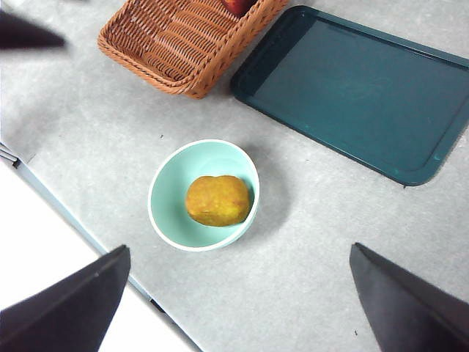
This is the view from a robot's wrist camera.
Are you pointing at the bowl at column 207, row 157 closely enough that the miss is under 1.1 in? No.
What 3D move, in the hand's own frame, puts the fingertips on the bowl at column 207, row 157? It's 1.5 in left, 1.9 in down and 10.5 in forward.
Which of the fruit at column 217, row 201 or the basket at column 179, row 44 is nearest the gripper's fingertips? That's the fruit.
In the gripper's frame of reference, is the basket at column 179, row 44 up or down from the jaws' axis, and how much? Shift 2.9 in up.
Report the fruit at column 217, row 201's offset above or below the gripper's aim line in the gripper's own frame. You'd move 3.0 in down.
